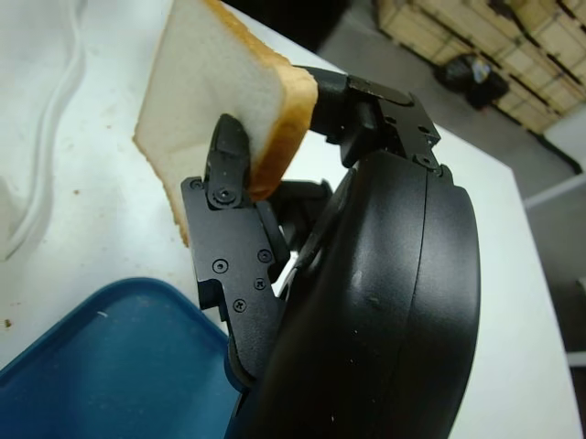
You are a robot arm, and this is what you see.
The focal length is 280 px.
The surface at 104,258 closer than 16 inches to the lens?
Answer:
yes
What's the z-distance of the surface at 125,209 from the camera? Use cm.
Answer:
roughly 20.0 centimeters
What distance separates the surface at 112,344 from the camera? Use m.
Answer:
roughly 0.160 meters
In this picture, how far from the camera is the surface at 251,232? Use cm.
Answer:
roughly 7.5 centimeters
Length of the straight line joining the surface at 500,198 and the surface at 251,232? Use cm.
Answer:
roughly 55.0 centimeters
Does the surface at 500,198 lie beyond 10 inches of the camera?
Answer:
yes
